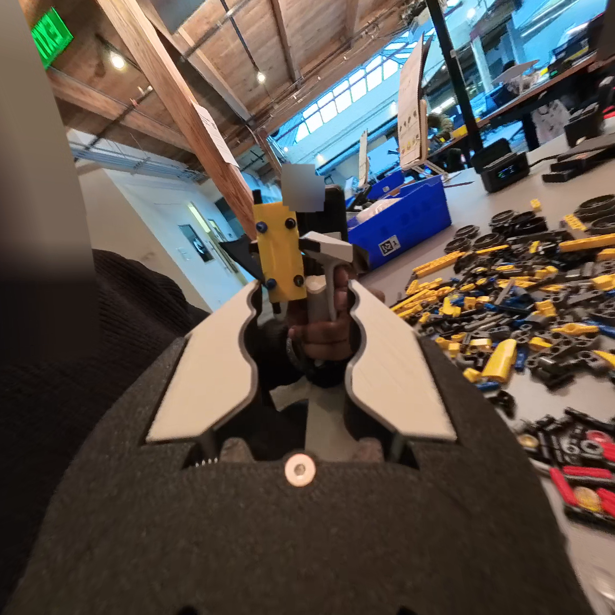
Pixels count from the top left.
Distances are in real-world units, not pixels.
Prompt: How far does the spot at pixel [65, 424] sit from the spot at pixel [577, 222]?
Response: Roughly 512 mm in a straight line.

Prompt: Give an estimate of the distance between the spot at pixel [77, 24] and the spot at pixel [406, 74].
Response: Roughly 3343 mm.

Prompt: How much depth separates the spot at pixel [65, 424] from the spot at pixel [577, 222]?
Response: 119 mm more distance.

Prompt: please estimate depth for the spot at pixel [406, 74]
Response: About 1228 mm from the camera.

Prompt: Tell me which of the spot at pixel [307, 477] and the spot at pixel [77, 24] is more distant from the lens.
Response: It's the spot at pixel [77, 24].

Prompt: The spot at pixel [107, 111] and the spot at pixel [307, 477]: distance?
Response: The distance is about 4665 mm.

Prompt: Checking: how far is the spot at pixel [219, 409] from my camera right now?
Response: Roughly 68 mm from the viewpoint.

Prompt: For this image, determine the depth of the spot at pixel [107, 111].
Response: Its depth is about 3174 mm.

